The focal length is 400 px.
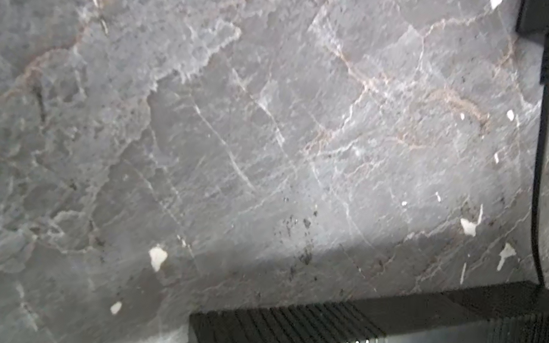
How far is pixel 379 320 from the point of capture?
11.6 centimetres

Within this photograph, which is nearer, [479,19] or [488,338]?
[488,338]

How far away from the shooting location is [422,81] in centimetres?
13.4

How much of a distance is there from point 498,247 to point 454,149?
0.045 m

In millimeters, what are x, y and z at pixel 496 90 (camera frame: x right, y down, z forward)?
(82, -27, 144)

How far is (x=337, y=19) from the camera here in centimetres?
12.3

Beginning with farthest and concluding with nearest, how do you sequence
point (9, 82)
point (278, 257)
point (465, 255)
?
point (465, 255) > point (278, 257) > point (9, 82)

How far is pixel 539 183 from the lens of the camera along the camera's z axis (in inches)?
6.01

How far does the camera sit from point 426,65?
134 millimetres

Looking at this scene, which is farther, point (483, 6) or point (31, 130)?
point (483, 6)

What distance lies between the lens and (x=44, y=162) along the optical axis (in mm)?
102

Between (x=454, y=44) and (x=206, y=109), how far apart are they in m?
0.086

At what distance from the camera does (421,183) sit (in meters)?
0.137

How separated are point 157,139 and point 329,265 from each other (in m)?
0.064

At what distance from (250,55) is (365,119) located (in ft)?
0.131

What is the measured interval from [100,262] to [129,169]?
0.024m

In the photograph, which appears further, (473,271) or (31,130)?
(473,271)

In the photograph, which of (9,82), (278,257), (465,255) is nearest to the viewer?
(9,82)

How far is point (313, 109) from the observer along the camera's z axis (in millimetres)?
123

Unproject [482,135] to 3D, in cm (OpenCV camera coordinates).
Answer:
(7.7, -1.2, 14.4)

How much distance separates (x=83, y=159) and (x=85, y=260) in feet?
0.080

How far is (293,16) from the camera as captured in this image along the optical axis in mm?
118

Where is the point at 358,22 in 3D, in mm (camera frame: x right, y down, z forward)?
(26, -42, 125)
